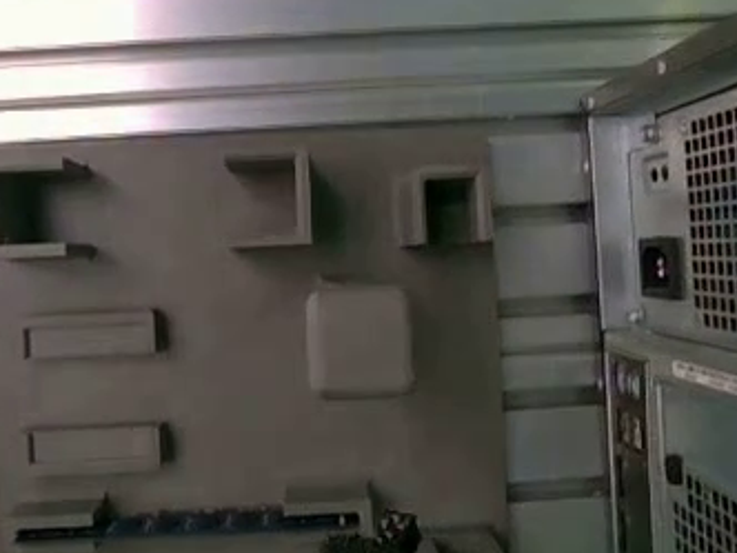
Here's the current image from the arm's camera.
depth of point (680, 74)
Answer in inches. around 11.6in
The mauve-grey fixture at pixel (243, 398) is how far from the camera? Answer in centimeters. around 37.0cm
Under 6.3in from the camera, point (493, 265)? no
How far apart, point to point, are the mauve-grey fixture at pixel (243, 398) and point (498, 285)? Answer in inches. around 4.7in
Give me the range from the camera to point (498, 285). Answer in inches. around 15.2in
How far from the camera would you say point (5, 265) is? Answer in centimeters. around 36.1cm
